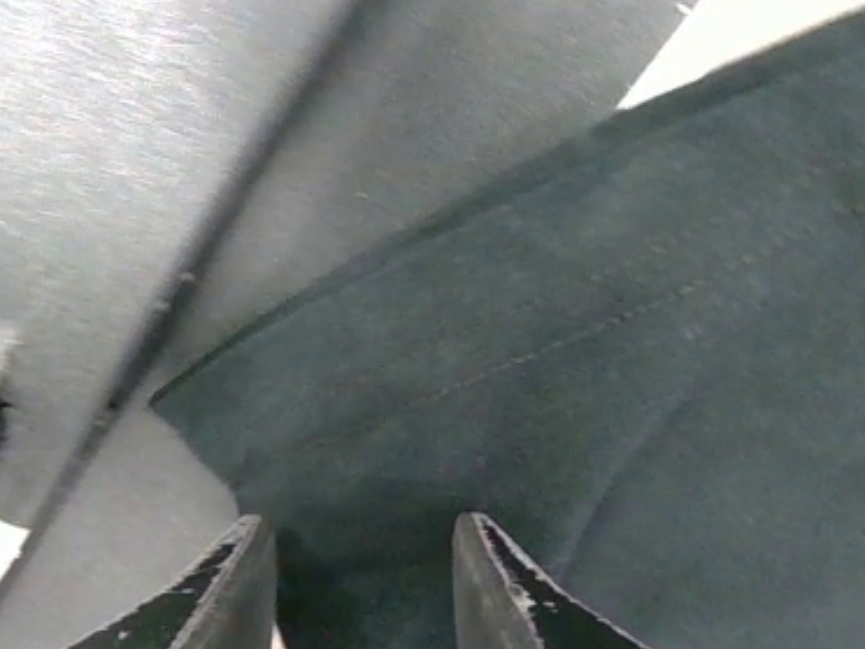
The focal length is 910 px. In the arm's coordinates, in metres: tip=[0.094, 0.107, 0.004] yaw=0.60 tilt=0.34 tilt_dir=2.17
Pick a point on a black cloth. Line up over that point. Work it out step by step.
Black cloth: pixel (775, 361)
Going straight down, the gripper lands at: (363, 530)
Error right in the image: about 0.063 m
Error up in the image: about 0.030 m
Image right, in the arm's axes = (cos(yaw), sin(yaw)) = (cos(0.60), sin(0.60)) = (0.825, 0.565)
Image up, in the arm's axes = (-sin(yaw), cos(yaw)) = (-0.565, 0.825)
Move = error right * image right + error up * image up = 0.063 * (0.825, 0.565) + 0.030 * (-0.565, 0.825) = (0.035, 0.060) m
Goal = tip + move = (0.094, 0.107) + (0.035, 0.060) = (0.129, 0.167) m
Distance to move = sqrt(0.035^2 + 0.060^2) = 0.069 m
Lined up before moving (within 0.02 m)? 0.069 >= 0.02, so no
